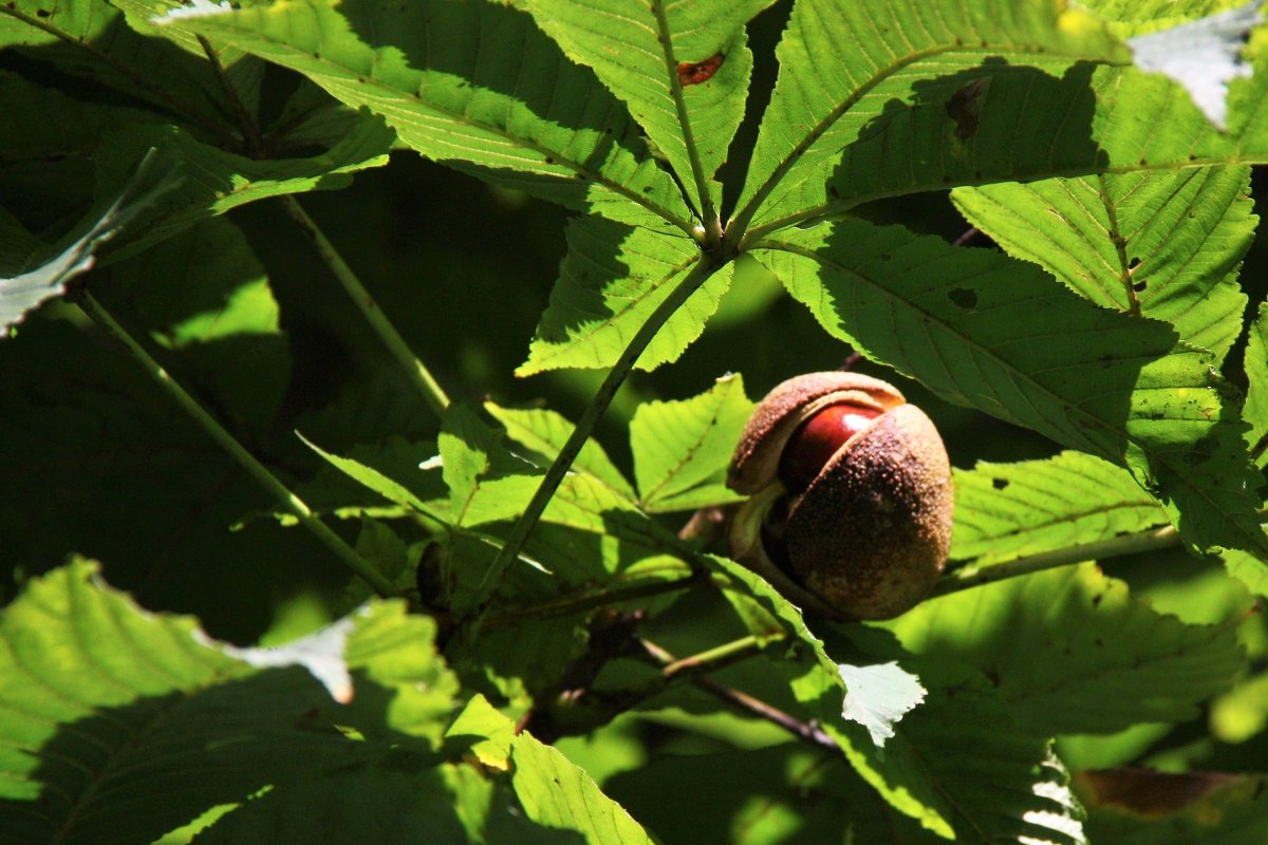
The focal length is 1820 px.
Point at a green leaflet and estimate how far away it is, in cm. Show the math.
Location: (1077, 650)
Opposite edges: (892, 622), (1234, 675)
Size in pixels = √((1234 − 892)² + (675 − 622)²) = 346 px
True size ≈ 8.1 cm
Distance from the camera = focal length × true size / size in pixels = 1820 × 8.1 / 346 = 42.6 cm
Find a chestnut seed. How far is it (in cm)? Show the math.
Location: (842, 496)
Opposite edges: (804, 375), (880, 618)
Size in pixels = √((880 − 804)² + (618 − 375)²) = 255 px
True size ≈ 5.2 cm
Distance from the camera = focal length × true size / size in pixels = 1820 × 5.2 / 255 = 37.1 cm
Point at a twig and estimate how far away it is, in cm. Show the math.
Location: (235, 446)
Opposite edges: (70, 292), (394, 593)
Size in pixels = √((394 − 70)² + (593 − 292)²) = 442 px
True size ≈ 8.5 cm
Distance from the camera = focal length × true size / size in pixels = 1820 × 8.5 / 442 = 35.0 cm
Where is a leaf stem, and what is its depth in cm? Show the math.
Location: (595, 416)
Opposite edges: (486, 580), (702, 256)
Size in pixels = √((702 − 486)² + (580 − 256)²) = 389 px
True size ≈ 7.2 cm
Distance from the camera = focal length × true size / size in pixels = 1820 × 7.2 / 389 = 33.7 cm
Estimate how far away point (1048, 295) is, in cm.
33.0
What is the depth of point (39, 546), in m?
0.41
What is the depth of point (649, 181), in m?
0.33
